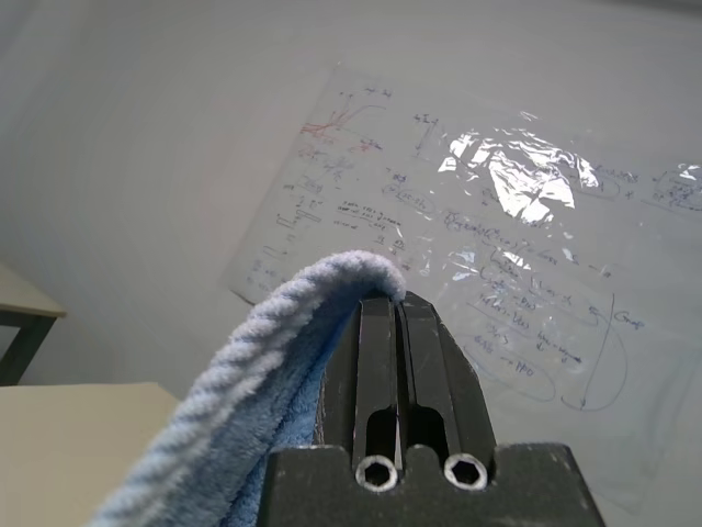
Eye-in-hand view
**Question:** When you look at this picture and think about how far things are from the camera, which would you say is nearer, the spot at pixel (479, 22) or the spot at pixel (612, 346)?
**Answer:** the spot at pixel (612, 346)

**Question:** Compute the depth of the spot at pixel (479, 171) in camera coordinates. Give it in meters.
**Answer:** 1.20 m

**Question:** If I drew a straight line from the spot at pixel (479, 22) to the spot at pixel (346, 133), how long would it be (meters)?
**Answer:** 0.52 m

**Question:** Quick one: depth of the spot at pixel (346, 133) (meters)?
**Answer:** 1.32 m

**Question:** Find the depth of the spot at pixel (112, 240). Give it in meters.
**Answer:** 1.46 m

